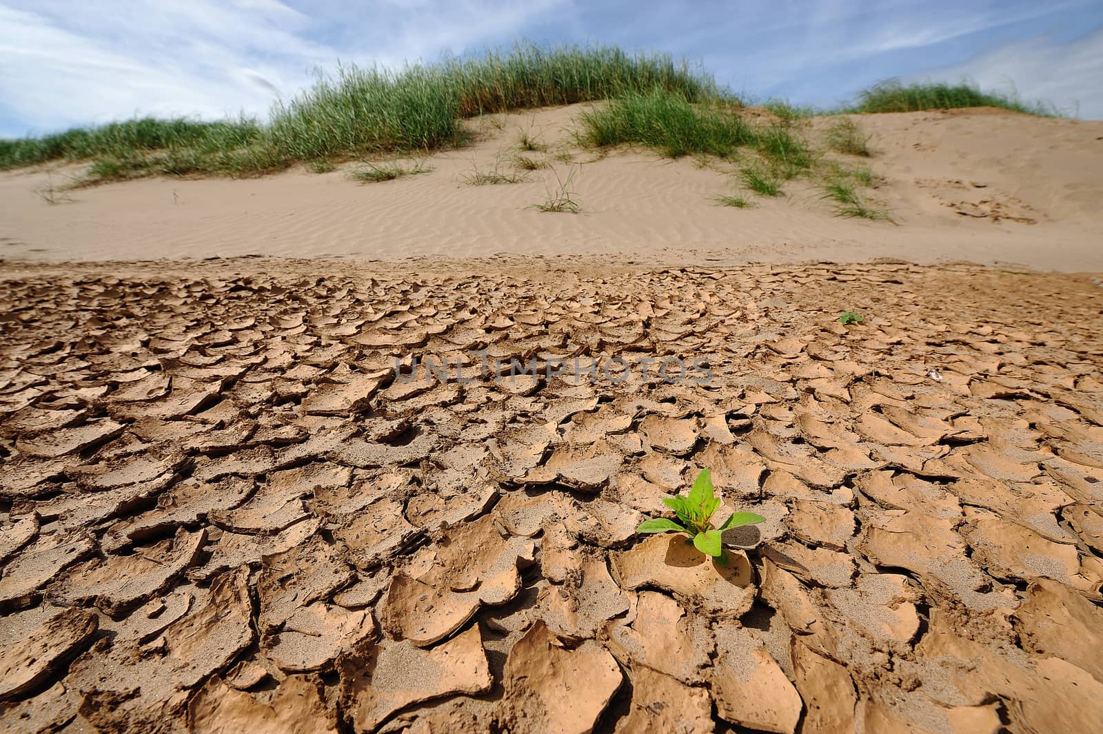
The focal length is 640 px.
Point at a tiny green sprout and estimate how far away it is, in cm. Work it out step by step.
Position in the image: (700, 518)
Edges: (641, 522), (764, 520)
Span in pixels = sqrt((764 - 641)^2 + (522 - 520)^2) = 123 px
Physical span ≈ 8.4 cm
Distance = focal length * physical span / span in pixels = 640 * 8.4 / 123 = 43.7 cm
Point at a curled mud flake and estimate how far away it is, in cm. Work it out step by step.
Position in the image: (129, 574)
Edges: (58, 601), (205, 541)
Span in pixels = sqrt((205 - 58)^2 + (601 - 541)^2) = 159 px
Physical span ≈ 10.4 cm
Distance = focal length * physical span / span in pixels = 640 * 10.4 / 159 = 41.9 cm
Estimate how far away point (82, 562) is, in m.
0.43
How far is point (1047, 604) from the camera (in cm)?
38.5
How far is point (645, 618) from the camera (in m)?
0.39
